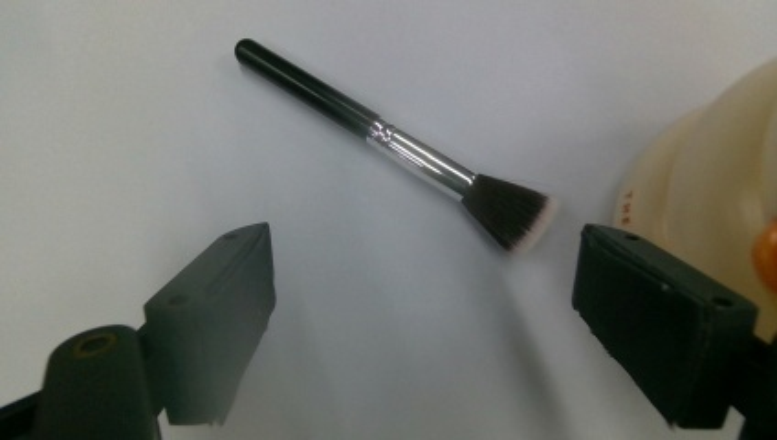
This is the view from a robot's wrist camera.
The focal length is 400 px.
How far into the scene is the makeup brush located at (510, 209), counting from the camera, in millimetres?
About 143 mm
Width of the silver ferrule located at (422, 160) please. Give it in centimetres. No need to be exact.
About 1 cm
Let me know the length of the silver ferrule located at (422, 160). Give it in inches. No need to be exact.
About 2 in
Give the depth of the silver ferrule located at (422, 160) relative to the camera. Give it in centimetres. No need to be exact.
About 16 cm
